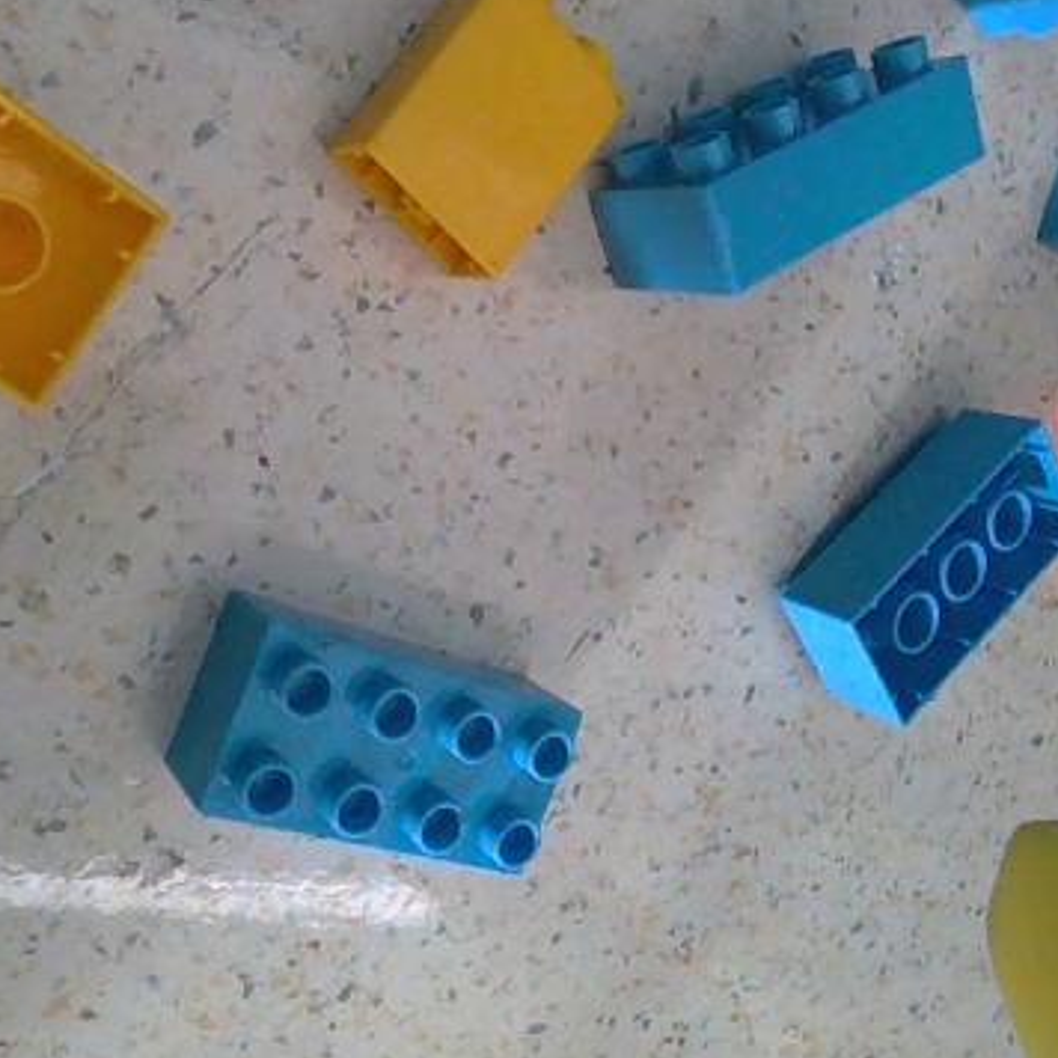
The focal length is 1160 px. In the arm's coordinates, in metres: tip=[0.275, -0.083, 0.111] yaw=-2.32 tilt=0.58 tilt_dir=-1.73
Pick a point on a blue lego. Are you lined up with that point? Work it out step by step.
Blue lego: at (372, 735)
Going straight down, the gripper lands at: (111, 575)
Error right in the image ≈ 0.037 m
Error up in the image ≈ -0.026 m
Image right, in the arm's axes = (cos(yaw), sin(yaw)) = (cos(-2.32), sin(-2.32)) = (-0.681, -0.732)
Image up, in the arm's axes = (-sin(yaw), cos(yaw)) = (0.732, -0.681)
Move = error right · image right + error up · image up = 0.037 · (-0.681, -0.732) + (-0.026) · (0.732, -0.681) = (-0.044, -0.009) m
Target = tip + move = (0.275, -0.083) + (-0.044, -0.009) = (0.231, -0.092) m
Length of the move = √((-0.044)² + (-0.009)²) = 0.045 m
Lined up (within 0.02 m)? 0.045 ≥ 0.02, so no
